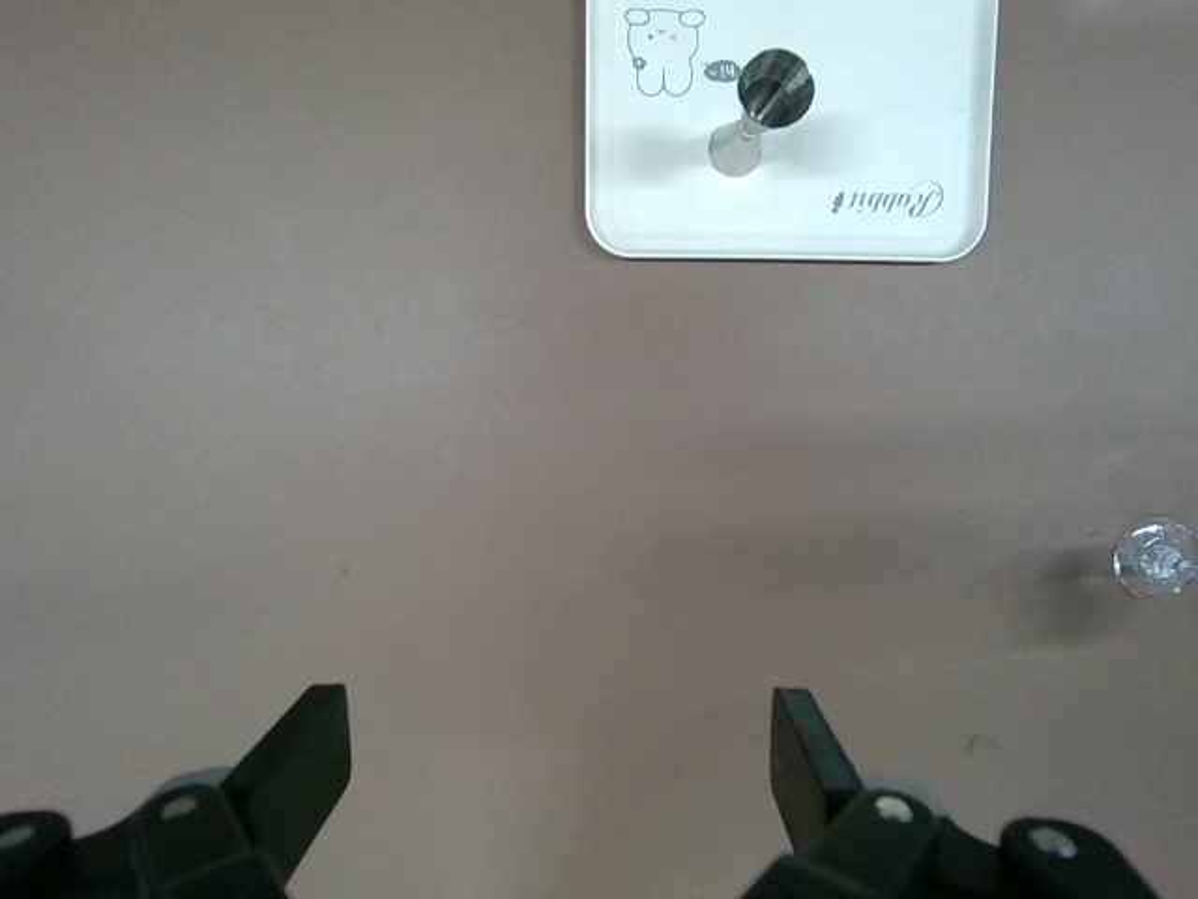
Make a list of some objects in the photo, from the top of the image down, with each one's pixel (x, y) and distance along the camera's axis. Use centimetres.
- silver metal jigger: [775, 88]; 43.2 cm
- white tray: [890, 162]; 55.4 cm
- clear glass: [1157, 557]; 59.3 cm

